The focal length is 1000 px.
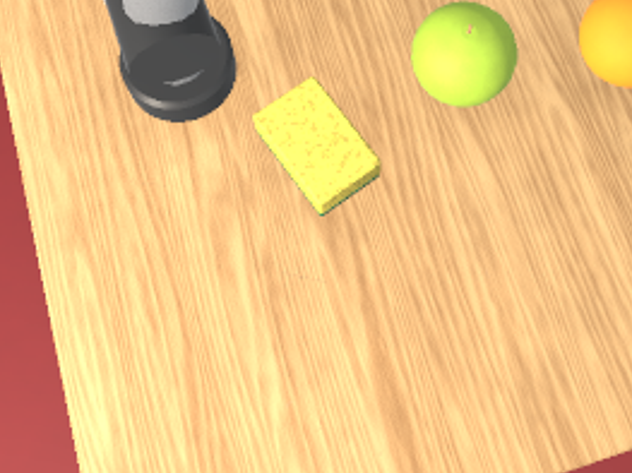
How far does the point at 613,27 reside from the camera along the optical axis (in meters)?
0.73

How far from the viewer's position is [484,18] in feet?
2.40

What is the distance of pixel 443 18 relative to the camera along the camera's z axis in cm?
73.5

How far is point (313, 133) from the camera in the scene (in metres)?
0.75

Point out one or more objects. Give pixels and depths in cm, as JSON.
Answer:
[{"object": "sponge", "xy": [318, 145], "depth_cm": 75.2}]
